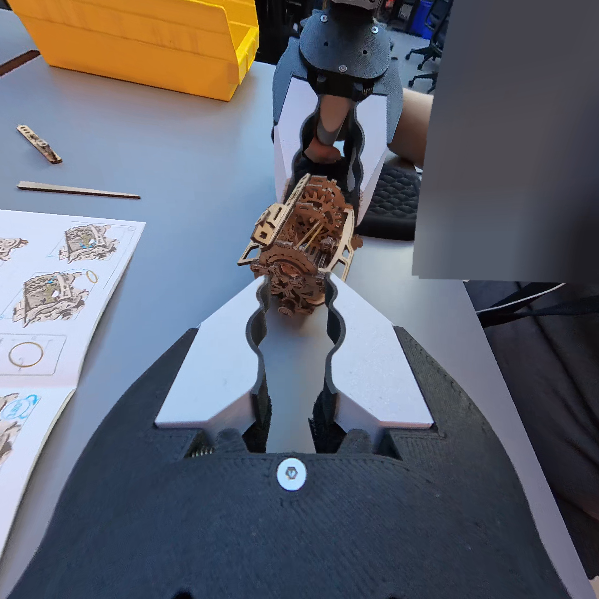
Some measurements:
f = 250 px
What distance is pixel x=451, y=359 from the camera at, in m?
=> 0.208 m
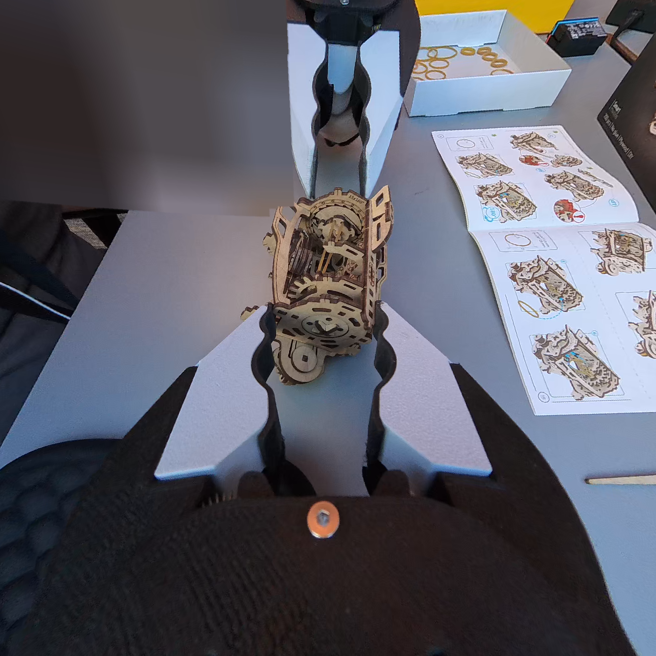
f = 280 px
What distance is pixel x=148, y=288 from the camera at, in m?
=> 0.218 m
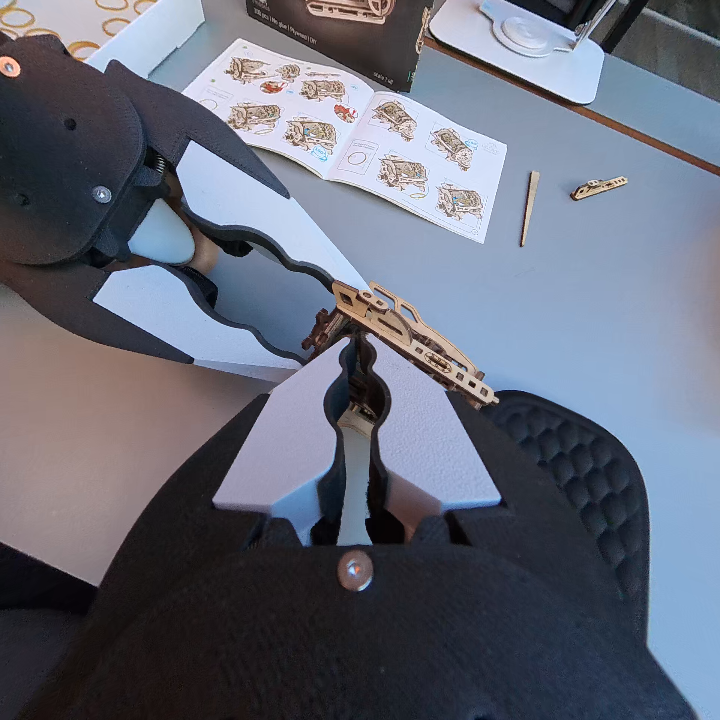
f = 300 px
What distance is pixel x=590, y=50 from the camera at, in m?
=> 0.415 m
